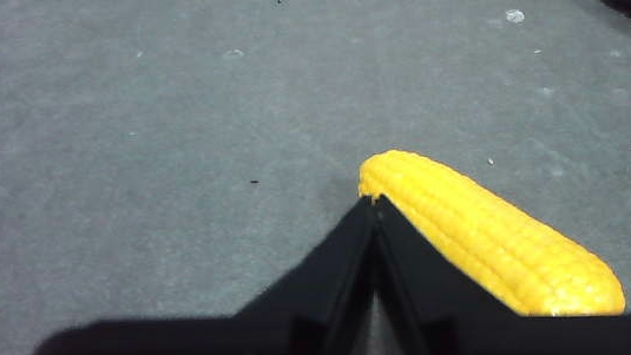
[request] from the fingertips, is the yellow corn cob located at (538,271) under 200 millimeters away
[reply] Yes
